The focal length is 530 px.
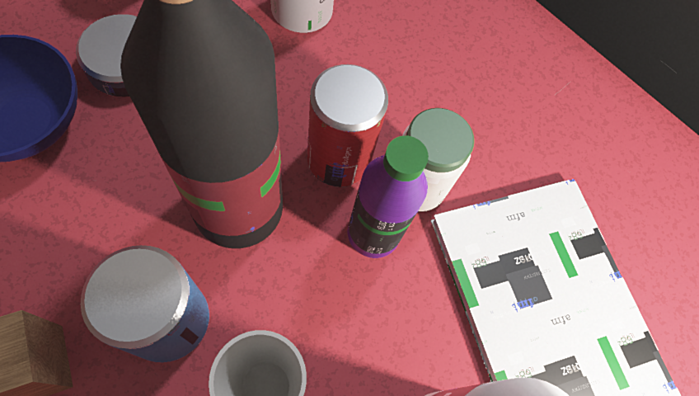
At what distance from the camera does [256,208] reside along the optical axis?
0.433 metres

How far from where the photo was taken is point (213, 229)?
0.462 meters

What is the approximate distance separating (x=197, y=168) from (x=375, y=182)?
130mm

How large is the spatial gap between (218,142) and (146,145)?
260mm

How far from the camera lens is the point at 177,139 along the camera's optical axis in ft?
1.019

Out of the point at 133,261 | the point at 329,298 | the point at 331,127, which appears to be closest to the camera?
the point at 133,261

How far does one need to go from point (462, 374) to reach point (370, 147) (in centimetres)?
22.3

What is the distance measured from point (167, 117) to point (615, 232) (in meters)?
0.465

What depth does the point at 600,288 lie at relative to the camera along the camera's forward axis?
1.677 feet

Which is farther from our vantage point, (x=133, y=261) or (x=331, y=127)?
(x=331, y=127)

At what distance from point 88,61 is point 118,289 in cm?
27.1

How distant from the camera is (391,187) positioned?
1.277ft

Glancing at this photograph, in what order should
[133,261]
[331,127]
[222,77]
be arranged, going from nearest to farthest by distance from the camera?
[222,77] → [133,261] → [331,127]

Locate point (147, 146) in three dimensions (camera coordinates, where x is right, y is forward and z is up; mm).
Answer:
(-205, 540, 52)

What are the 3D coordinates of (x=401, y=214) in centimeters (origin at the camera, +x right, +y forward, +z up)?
(4.0, 40.9, -1.3)

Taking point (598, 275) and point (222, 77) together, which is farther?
point (598, 275)

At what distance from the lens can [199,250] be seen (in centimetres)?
50.4

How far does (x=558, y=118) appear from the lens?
0.600m

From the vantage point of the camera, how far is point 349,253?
0.517m

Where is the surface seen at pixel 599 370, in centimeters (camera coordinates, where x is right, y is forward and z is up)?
(22.6, 48.1, -15.6)

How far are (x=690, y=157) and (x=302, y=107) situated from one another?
43.8 centimetres

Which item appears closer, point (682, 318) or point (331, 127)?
point (331, 127)

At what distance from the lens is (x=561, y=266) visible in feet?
1.692
